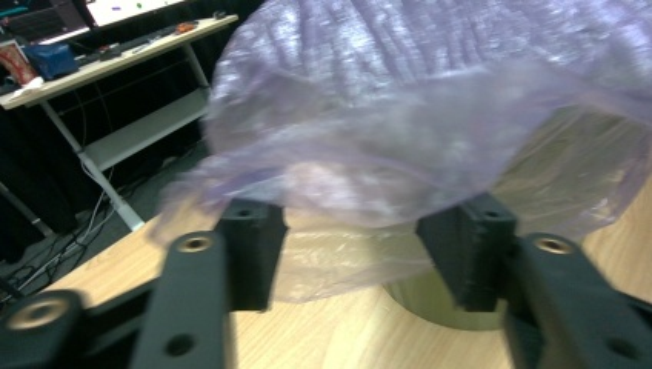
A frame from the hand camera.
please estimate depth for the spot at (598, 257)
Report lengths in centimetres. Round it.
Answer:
28
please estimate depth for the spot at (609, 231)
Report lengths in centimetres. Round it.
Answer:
30
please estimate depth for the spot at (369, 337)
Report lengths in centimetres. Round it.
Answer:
27
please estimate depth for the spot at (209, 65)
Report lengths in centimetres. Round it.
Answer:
212
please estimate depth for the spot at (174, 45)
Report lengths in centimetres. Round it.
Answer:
150
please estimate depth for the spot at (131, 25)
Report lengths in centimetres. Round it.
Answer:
170
